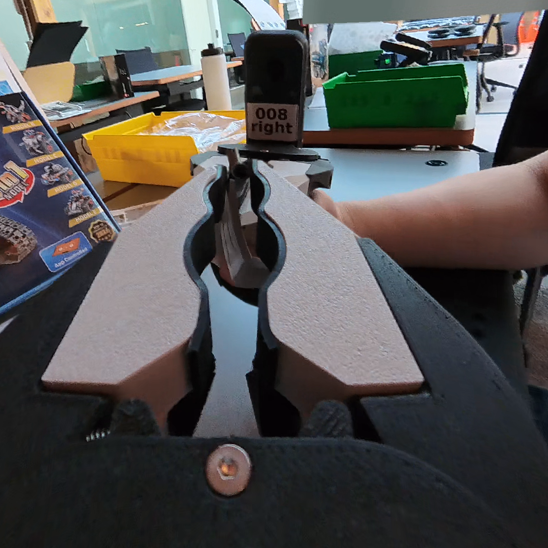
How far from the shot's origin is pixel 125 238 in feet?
0.31

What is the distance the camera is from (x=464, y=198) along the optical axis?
352 mm

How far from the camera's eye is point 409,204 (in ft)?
1.18

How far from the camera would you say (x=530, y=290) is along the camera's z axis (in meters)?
1.19

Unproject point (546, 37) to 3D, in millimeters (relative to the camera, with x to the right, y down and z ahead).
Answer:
(538, -481, 733)

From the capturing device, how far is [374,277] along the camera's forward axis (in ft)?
0.29

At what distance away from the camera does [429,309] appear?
3.25 inches

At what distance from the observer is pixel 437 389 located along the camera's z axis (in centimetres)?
7.1

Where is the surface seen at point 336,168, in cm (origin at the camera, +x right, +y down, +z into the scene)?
(11.1, -20.4, 69.0)

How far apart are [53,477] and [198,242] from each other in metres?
0.06

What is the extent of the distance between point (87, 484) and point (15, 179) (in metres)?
0.45

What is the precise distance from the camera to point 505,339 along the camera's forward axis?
306mm

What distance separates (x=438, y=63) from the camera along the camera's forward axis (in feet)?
3.06

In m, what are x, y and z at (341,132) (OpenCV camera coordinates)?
(0.151, -0.336, 0.846)
